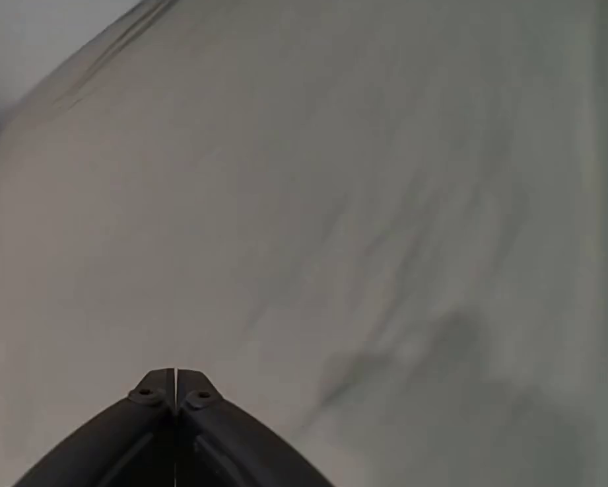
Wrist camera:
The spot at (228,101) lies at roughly 56.2 cm from the camera.
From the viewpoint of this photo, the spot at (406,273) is 33.3 cm away.
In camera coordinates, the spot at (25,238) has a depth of 56.0 cm.
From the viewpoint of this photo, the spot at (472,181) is 35.4 cm away.
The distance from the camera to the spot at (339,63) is 51.6 cm.
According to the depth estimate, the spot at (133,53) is 86.8 cm from the camera.
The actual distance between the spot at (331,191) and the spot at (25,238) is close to 56.4 cm.
